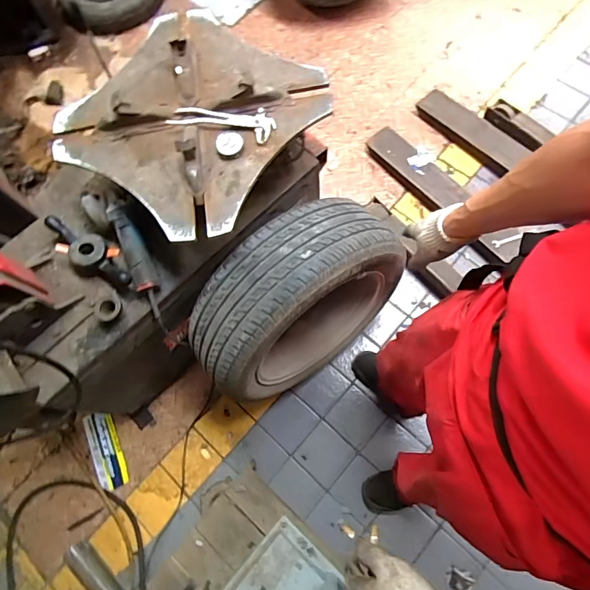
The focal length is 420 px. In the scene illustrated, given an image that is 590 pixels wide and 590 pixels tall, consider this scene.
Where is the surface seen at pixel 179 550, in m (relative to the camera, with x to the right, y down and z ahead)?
(-0.344, 0.764, 1.250)

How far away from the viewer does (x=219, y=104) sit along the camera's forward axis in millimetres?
936

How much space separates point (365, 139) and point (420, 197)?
34.9 cm

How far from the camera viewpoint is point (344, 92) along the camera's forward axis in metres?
1.810

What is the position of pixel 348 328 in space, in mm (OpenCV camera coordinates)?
(160, 102, 1264)

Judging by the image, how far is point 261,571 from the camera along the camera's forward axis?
1132mm

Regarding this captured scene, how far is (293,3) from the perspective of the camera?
6.563 feet

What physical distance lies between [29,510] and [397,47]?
2.279m

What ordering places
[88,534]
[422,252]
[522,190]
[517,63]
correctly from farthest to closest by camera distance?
[517,63], [88,534], [422,252], [522,190]

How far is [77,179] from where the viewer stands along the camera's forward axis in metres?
1.357

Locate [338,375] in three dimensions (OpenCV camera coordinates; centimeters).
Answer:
(14.7, 27.5, 142.7)

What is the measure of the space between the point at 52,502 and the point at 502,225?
153.2 cm

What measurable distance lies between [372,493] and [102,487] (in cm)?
86.8

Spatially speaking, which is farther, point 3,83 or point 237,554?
point 3,83

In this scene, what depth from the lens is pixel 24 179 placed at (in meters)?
1.717

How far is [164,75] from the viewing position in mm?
987

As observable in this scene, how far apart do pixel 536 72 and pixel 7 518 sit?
2572 mm

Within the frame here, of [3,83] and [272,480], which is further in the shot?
[3,83]

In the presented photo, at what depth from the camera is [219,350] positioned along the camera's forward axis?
0.936 metres

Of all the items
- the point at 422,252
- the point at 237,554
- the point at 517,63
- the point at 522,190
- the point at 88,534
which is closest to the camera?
the point at 522,190

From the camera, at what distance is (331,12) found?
1.936 meters

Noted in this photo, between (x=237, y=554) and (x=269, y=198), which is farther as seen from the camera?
(x=237, y=554)

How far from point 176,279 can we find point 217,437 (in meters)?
0.626
